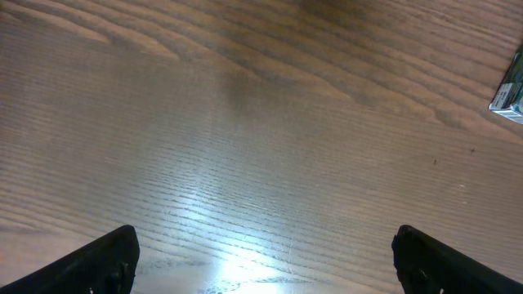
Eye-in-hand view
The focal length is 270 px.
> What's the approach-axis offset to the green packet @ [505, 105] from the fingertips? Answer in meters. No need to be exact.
roughly 0.16m
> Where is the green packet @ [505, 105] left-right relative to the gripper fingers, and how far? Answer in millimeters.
right: 221mm
